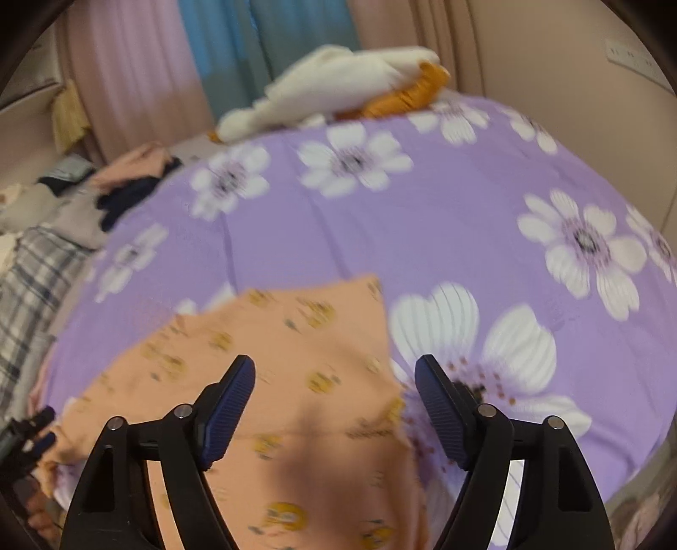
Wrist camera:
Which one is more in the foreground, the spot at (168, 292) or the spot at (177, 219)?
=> The spot at (168, 292).
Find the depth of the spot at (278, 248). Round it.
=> Roughly 36 cm.
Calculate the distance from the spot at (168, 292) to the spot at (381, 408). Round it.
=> Roughly 37 cm.
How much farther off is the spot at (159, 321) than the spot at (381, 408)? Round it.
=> Roughly 14 cm.
